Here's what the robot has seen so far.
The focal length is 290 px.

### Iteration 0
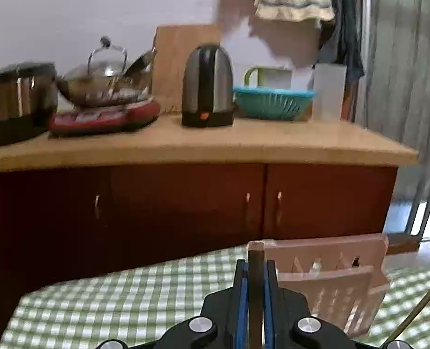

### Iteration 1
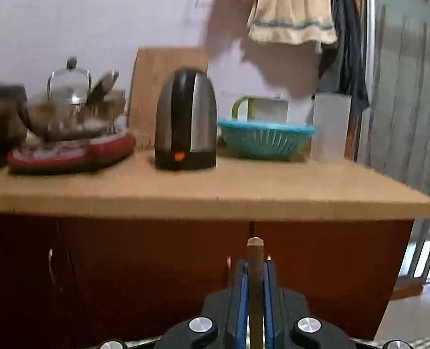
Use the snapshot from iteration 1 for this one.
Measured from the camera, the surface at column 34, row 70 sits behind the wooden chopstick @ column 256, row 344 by 824 mm.
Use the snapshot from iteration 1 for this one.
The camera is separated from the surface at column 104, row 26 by 913 mm.
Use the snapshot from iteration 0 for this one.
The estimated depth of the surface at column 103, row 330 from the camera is 356 mm.
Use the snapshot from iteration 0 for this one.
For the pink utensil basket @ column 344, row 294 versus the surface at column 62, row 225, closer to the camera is the pink utensil basket @ column 344, row 294.
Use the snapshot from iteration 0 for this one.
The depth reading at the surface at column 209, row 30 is 1022 mm.
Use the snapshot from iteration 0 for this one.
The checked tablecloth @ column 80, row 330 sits 350 mm from the camera.
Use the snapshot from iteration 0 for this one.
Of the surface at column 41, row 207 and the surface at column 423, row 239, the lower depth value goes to the surface at column 41, row 207.
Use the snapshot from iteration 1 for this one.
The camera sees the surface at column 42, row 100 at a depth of 574 mm.
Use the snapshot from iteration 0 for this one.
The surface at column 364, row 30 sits 1107 mm from the camera.
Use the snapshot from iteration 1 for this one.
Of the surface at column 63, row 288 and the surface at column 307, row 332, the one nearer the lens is the surface at column 307, row 332.
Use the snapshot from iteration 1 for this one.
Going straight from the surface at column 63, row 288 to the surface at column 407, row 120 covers 1644 mm.
